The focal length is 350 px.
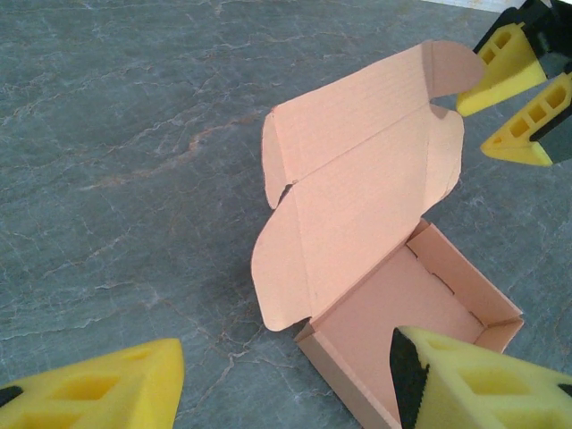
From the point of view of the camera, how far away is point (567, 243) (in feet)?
1.33

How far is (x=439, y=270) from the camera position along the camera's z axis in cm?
31.7

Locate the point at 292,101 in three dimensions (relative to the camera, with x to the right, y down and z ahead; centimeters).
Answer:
(0.5, -5.2, 15.9)

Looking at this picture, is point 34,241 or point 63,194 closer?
point 34,241

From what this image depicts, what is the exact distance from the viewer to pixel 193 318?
24.7cm

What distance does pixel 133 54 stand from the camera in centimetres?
34.0

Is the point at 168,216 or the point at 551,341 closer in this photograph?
the point at 168,216

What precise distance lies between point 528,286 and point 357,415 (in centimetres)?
24.2

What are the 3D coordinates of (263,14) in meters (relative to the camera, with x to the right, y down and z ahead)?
(-0.023, -0.248, 0.432)

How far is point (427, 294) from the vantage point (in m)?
0.31

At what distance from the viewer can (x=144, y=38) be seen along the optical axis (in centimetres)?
35.4

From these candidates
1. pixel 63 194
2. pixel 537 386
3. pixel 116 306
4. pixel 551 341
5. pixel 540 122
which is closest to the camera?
pixel 537 386

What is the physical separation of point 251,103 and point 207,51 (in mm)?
79

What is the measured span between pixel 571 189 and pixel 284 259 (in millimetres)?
471

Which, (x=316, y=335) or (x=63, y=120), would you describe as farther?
(x=63, y=120)

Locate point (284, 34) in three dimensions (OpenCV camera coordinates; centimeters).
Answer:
(0.4, -22.0, 42.5)

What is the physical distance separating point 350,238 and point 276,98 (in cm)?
20.3

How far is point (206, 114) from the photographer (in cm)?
33.4

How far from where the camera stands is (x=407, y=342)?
0.08m

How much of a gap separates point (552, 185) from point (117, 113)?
1.699 ft

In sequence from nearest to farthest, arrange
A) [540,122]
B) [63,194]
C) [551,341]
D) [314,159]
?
[314,159], [540,122], [63,194], [551,341]

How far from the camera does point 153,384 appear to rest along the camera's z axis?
2.82 inches

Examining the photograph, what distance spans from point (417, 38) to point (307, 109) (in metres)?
0.45
